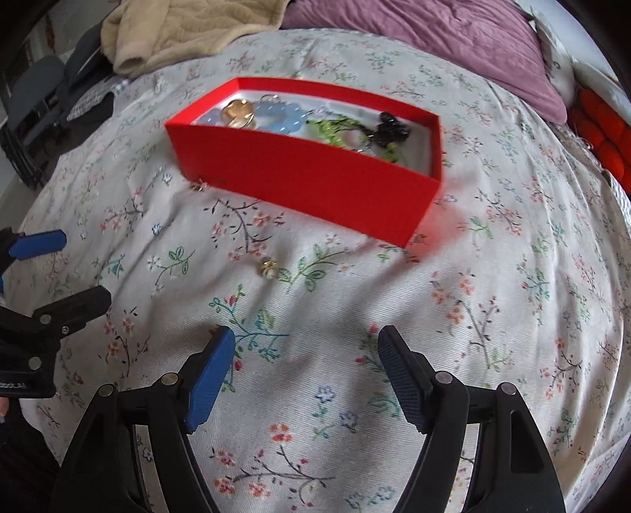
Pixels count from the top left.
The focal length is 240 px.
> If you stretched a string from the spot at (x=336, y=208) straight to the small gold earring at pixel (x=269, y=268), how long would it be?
Roughly 2.1 in
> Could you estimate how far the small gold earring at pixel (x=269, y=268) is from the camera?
Roughly 5.5 in
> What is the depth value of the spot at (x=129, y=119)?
Roughly 11.1 in
